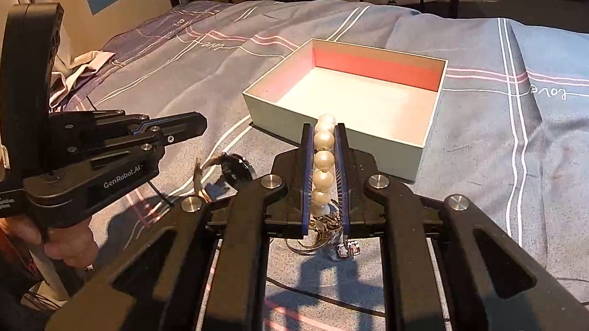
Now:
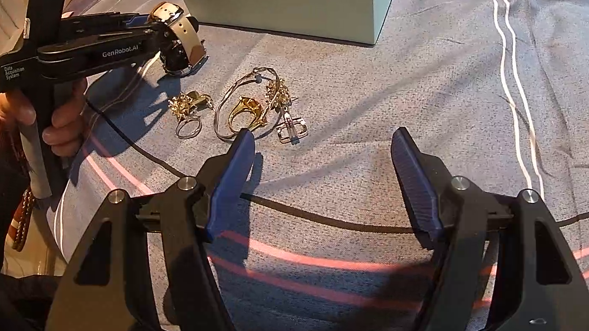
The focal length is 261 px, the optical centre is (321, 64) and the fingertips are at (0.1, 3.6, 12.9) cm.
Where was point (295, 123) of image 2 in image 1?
[351, 244]
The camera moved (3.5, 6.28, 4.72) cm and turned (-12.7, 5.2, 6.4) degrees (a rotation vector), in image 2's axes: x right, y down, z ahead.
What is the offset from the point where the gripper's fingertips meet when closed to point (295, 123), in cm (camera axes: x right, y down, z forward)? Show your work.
In image 1: (351, 244)
Lens distortion: too large to triangulate
Estimated depth ~ 14.7 cm
Right of the camera = (x - centre x) * depth / focal length = (295 - 321) * 14.7 / 261 = -1.5 cm
Down from the camera = (y - centre y) * depth / focal length = (123 - 64) * 14.7 / 261 = 3.3 cm
From the fingertips = (right, down, depth) - fingertips = (-1.5, 3.3, 14.7) - (0.1, 3.6, 12.9) = (-1.6, -0.3, 1.8) cm
Between the fingers? no
